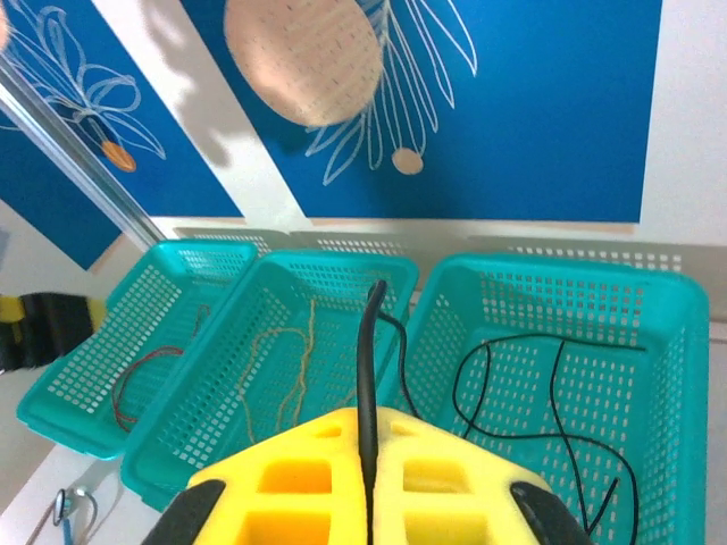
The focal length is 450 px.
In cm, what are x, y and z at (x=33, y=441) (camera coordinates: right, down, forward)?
(-53.8, 27.7, 72.5)

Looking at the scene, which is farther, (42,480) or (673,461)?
(42,480)

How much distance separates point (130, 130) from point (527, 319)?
2.009 feet

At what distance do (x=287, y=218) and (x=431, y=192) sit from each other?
0.808ft

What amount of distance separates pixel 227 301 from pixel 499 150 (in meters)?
0.40

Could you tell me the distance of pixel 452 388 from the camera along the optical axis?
528 mm

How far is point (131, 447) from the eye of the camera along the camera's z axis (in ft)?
1.66

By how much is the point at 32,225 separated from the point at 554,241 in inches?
30.53

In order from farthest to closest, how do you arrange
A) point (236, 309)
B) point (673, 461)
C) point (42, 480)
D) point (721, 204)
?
point (42, 480)
point (236, 309)
point (721, 204)
point (673, 461)

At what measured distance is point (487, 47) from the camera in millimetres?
367

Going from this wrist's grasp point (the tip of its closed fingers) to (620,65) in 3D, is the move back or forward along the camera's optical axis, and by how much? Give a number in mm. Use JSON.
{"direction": "forward", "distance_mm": 244}

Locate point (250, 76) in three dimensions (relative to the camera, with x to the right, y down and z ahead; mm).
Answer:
(-122, -216, 489)

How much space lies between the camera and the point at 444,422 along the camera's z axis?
0.50 meters

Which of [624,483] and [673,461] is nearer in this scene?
[673,461]

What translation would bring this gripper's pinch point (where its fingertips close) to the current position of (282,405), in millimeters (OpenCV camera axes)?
(-106, 144, 499)

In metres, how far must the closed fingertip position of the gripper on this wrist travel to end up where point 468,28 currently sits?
0.36

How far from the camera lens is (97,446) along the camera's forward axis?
20.81 inches

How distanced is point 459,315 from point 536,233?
131mm

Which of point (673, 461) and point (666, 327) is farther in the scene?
point (666, 327)

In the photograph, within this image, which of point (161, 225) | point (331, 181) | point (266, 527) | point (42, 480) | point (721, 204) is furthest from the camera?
point (161, 225)

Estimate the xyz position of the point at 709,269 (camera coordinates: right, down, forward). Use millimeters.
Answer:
(353, -3, 448)

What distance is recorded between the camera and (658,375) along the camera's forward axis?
434 mm

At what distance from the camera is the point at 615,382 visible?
46.6cm

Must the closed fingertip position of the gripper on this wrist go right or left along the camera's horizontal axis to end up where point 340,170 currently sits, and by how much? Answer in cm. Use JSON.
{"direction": "left", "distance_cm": 2.7}

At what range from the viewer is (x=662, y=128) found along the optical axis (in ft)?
1.19

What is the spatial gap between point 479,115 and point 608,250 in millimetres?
209

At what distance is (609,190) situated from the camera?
42.4 centimetres
